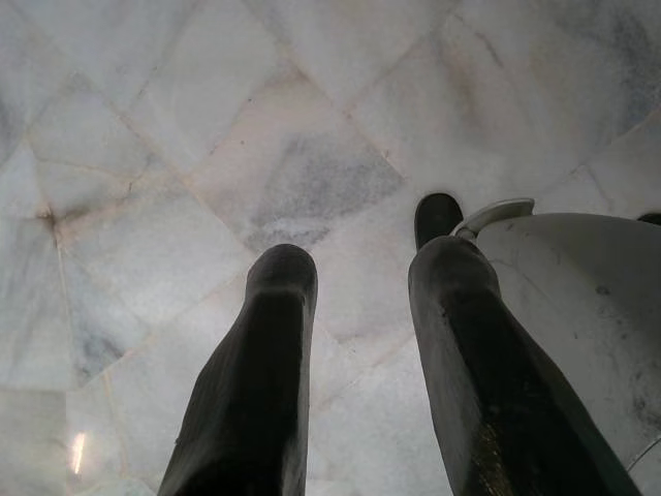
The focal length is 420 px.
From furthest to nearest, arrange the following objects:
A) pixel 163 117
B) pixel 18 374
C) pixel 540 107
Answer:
pixel 18 374, pixel 163 117, pixel 540 107

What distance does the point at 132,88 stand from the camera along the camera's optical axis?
2.021 ft

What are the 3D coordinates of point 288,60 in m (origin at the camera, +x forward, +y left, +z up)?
(0.581, 0.062, 0.256)

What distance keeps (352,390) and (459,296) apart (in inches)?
23.56

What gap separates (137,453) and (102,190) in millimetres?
437

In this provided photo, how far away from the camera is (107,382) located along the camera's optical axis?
0.693 m

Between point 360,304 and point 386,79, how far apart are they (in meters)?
0.315

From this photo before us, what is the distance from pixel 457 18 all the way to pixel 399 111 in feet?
0.451

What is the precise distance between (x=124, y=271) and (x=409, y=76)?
514 millimetres

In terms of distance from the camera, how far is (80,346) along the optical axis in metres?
0.692

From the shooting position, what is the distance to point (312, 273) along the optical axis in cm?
9.6

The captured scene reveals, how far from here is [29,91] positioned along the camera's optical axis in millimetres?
639

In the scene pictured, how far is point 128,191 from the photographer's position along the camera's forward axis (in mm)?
640

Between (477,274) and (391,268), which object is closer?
(477,274)

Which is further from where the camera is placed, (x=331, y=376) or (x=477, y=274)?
(x=331, y=376)

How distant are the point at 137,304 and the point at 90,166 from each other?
22.3 centimetres

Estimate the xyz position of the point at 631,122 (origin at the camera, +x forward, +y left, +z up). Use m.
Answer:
(0.542, -0.384, 0.159)

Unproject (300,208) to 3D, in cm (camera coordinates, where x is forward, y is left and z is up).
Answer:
(60.9, 4.9, 5.5)

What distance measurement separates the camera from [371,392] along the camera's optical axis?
632 mm

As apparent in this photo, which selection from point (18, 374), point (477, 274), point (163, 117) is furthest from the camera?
point (18, 374)

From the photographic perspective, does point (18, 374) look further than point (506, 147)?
Yes

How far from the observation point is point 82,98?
24.76 inches

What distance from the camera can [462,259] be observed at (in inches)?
3.38
